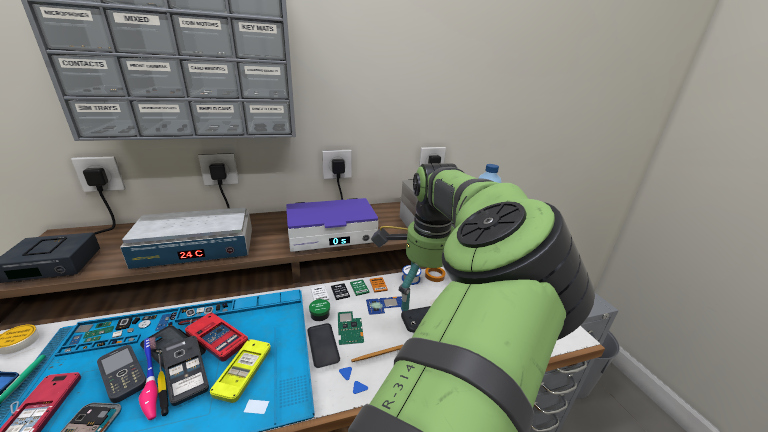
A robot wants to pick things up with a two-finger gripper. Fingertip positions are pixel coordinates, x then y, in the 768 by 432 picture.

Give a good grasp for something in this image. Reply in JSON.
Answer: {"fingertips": [[305, 314], [334, 311]]}

